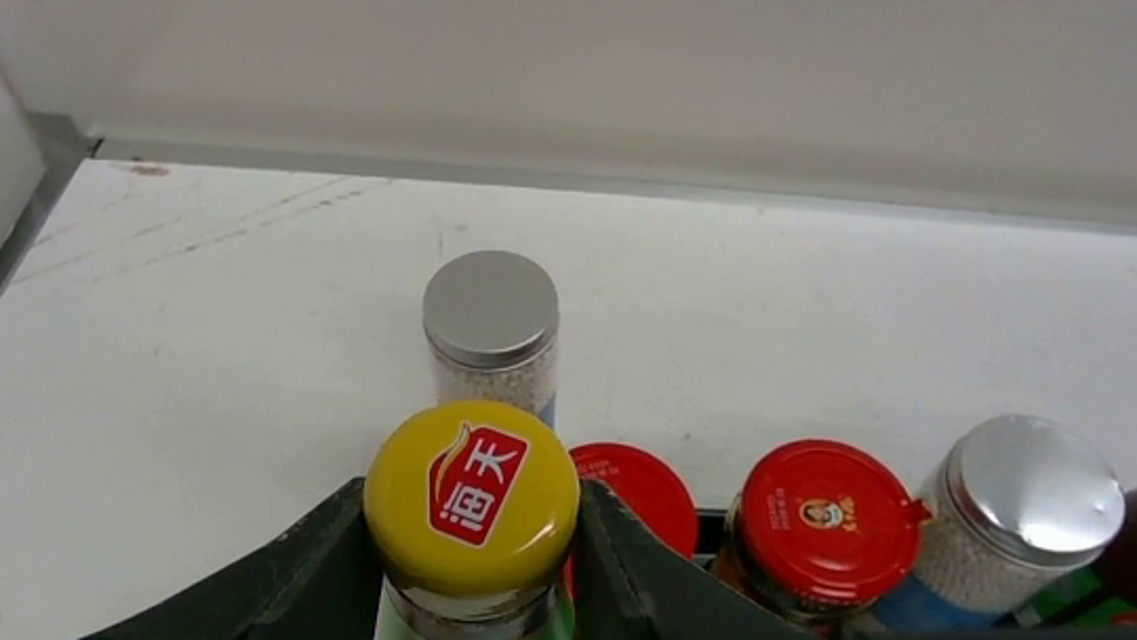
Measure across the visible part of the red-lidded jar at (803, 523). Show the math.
Actual size ≈ 6.3 cm
Edges: (744, 489), (901, 579)
Size in the image = √((901 − 744)² + (579 − 489)²) = 181 px
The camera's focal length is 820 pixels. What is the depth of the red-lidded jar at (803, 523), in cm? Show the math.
Distance from the camera = focal length × actual size / size in the image = 820 × 6.3 / 181 = 28.5 cm
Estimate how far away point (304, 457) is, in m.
0.483
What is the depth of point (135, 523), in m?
0.463
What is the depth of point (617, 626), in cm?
8.5
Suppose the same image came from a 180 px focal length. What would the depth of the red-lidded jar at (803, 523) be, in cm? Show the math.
Distance from the camera = focal length × actual size / size in the image = 180 × 6.3 / 181 = 6.3 cm
